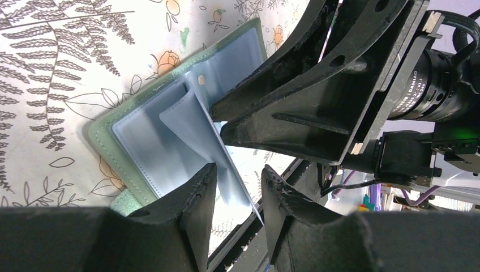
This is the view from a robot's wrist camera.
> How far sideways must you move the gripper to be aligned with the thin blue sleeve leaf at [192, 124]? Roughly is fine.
3 cm to the left, approximately.
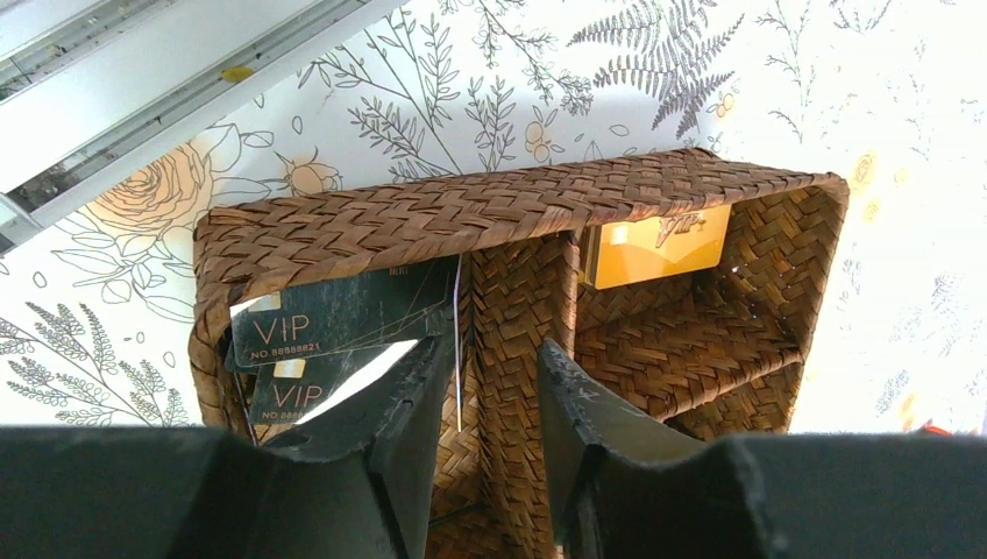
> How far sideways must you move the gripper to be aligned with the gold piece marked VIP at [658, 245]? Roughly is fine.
8 cm to the right, approximately.
